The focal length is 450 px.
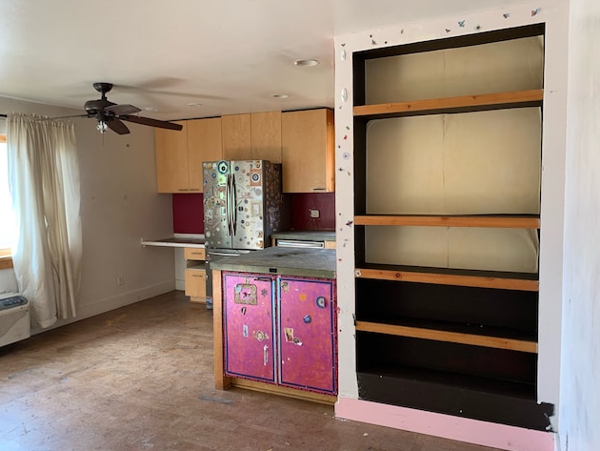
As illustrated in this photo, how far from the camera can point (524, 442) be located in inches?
94.7

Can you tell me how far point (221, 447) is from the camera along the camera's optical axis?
2.52 m

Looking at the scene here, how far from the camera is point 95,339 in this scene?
437 centimetres

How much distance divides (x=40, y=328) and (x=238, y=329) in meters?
2.57

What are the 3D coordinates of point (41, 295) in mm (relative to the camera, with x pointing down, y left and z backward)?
(667, 2482, -4376)

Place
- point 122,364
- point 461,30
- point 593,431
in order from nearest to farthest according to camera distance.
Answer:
point 593,431
point 461,30
point 122,364

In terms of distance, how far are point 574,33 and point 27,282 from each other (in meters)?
4.67

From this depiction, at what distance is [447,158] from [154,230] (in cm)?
446

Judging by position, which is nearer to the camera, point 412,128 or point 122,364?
point 412,128

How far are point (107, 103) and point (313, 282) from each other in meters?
2.16

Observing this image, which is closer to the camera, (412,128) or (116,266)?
(412,128)

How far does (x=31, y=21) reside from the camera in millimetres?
2388

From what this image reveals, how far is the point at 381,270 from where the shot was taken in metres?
2.66

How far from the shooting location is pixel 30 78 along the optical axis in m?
3.62

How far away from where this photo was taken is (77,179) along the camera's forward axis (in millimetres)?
4777

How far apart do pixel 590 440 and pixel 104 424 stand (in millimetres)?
2581

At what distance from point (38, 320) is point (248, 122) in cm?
305

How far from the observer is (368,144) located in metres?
2.88

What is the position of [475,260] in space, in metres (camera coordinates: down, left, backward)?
(0.21, -1.04, -2.69)

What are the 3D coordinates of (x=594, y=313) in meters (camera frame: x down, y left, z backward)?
(0.26, -0.88, -1.35)

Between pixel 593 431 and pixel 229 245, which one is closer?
pixel 593 431

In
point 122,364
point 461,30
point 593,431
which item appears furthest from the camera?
point 122,364

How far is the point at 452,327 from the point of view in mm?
2592
